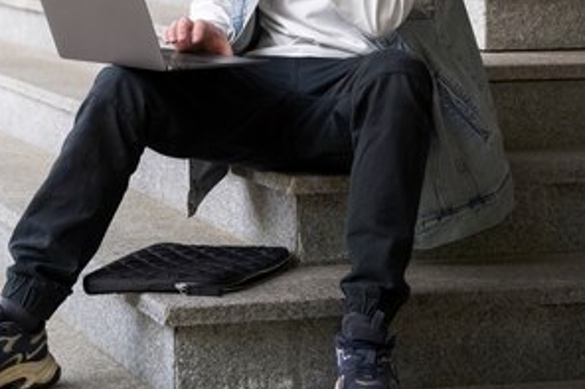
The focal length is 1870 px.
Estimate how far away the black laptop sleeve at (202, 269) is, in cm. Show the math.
Edges: (91, 270), (288, 270)
Actual size ≈ 34.3 cm
Size in pixels = 288 - 91 = 197 px
Depth = focal length · actual size / size in pixels = 1870 · 34.3 / 197 = 325.6 cm
